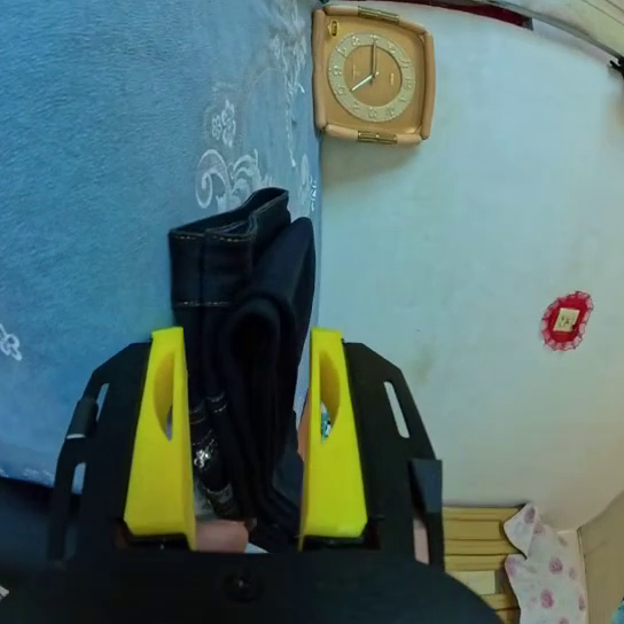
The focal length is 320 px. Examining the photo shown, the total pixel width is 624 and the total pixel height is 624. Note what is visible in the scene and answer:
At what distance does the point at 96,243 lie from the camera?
16.8cm

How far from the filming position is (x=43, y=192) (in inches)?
4.97

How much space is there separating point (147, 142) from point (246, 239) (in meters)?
0.109

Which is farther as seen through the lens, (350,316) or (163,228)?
(350,316)

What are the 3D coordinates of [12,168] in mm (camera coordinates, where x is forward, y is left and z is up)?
(105, 143, 78)

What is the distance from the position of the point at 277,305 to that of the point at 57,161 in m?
0.184

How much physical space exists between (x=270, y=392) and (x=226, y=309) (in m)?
0.084

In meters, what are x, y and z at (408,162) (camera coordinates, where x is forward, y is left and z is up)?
(1.419, -0.471, 0.691)

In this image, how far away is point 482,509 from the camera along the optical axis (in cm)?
237.8

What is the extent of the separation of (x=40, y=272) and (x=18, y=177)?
0.187 feet

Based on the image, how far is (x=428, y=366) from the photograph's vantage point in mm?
1912

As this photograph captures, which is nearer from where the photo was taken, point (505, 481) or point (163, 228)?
point (163, 228)

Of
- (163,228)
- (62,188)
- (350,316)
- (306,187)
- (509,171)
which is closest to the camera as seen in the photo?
(62,188)

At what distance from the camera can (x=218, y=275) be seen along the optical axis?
253mm

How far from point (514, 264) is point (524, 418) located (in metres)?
1.131

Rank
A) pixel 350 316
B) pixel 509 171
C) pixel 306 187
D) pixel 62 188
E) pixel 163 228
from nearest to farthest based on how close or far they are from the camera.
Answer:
1. pixel 62 188
2. pixel 163 228
3. pixel 306 187
4. pixel 509 171
5. pixel 350 316

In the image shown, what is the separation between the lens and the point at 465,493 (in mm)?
2412

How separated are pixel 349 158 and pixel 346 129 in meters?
0.245

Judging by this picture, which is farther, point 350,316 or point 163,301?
point 350,316

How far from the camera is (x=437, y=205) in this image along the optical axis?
1.495 metres

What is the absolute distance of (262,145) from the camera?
50.4cm

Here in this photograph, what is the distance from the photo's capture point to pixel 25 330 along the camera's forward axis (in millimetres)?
146

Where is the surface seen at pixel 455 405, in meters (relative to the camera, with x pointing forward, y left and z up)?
(2.009, -0.973, -0.587)
